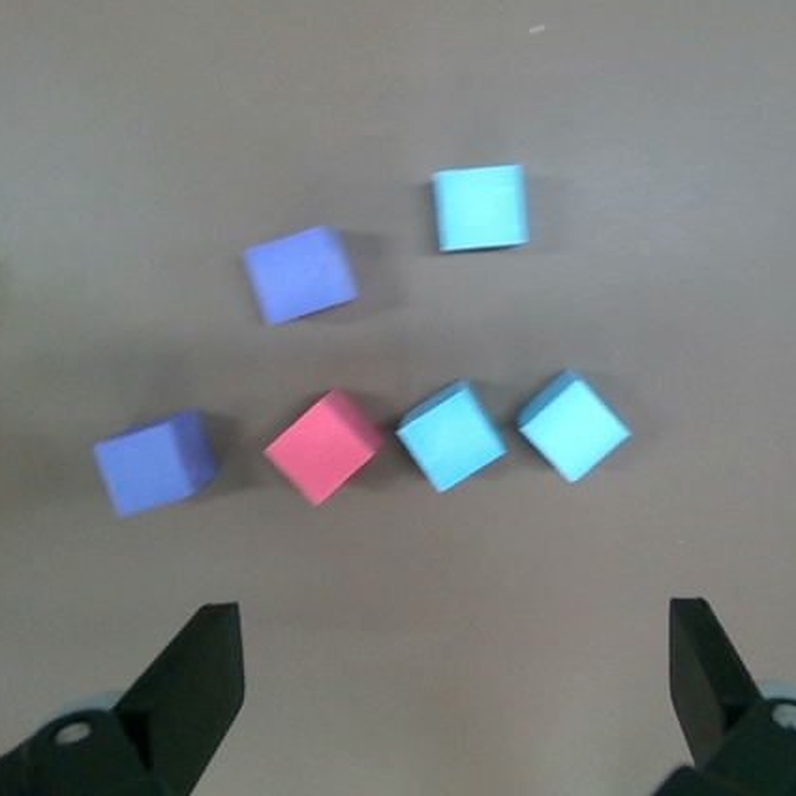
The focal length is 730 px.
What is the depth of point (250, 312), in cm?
60.9
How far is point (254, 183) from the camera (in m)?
0.594
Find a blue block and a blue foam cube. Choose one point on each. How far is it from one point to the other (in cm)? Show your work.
Blue block: pixel (158, 462), depth ≈ 55.6 cm
Blue foam cube: pixel (451, 438), depth ≈ 56.5 cm
Difference across the image ≈ 22.5 cm
Depth difference = 56.5 - 55.6 = 0.9 cm
Distance = √(difference across the image² + depth difference²) = √(22.5² + 0.9²) = 22.5 cm
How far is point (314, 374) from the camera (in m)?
0.618
